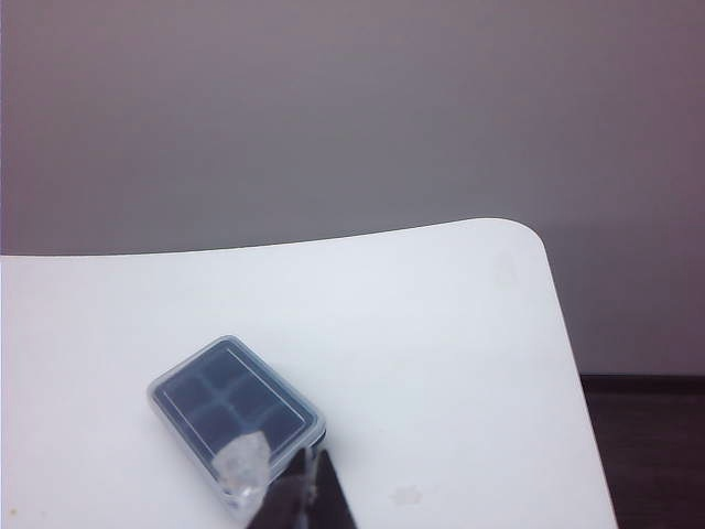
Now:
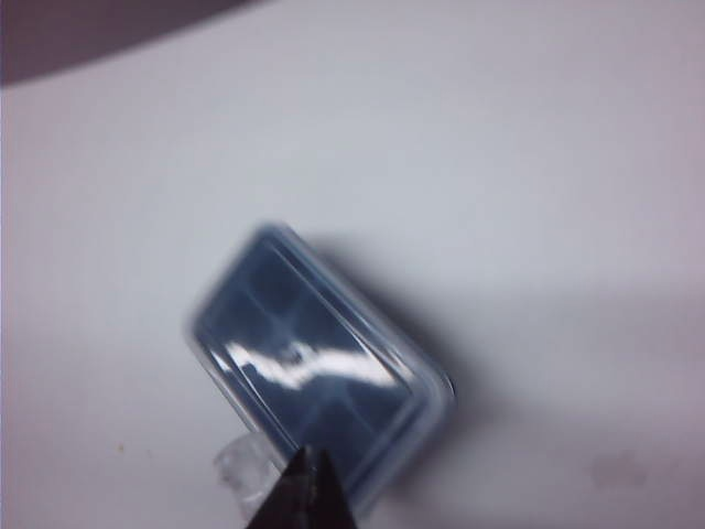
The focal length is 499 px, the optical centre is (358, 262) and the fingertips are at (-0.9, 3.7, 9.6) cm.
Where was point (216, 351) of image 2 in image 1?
[167, 409]
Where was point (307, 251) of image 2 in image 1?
[252, 351]
